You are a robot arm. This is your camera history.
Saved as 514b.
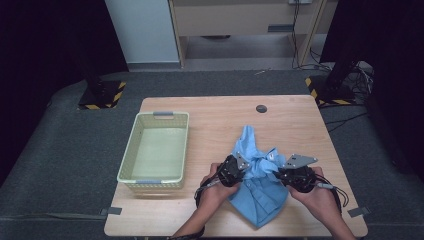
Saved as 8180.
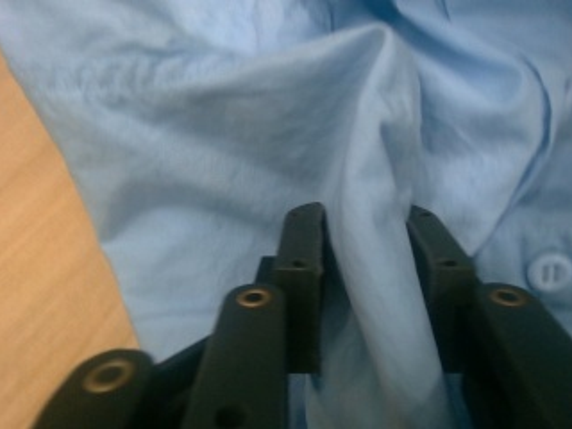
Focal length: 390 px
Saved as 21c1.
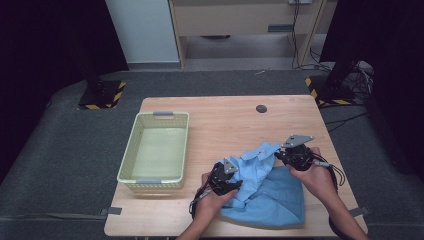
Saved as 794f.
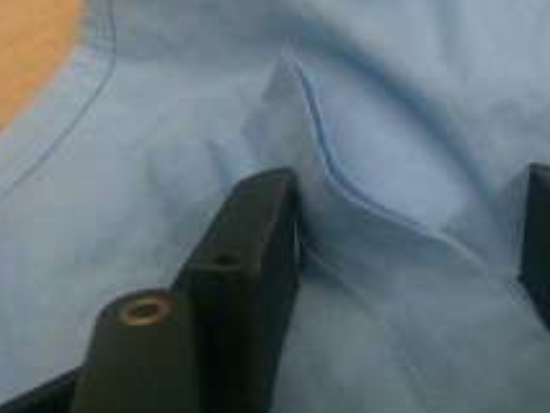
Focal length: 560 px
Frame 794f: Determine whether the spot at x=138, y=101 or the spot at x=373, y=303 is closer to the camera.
spot at x=373, y=303
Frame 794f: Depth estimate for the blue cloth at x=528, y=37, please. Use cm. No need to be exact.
9
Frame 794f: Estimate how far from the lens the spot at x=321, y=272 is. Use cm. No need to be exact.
9
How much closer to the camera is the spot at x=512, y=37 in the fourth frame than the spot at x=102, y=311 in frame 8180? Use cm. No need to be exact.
4
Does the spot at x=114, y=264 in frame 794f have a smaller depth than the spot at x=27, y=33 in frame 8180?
Yes
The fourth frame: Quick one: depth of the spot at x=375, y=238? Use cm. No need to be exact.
9
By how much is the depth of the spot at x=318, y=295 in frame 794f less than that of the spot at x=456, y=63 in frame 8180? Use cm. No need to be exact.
2
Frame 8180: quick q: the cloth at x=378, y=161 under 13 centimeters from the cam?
Yes
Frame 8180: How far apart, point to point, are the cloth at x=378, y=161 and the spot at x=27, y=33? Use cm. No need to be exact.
12
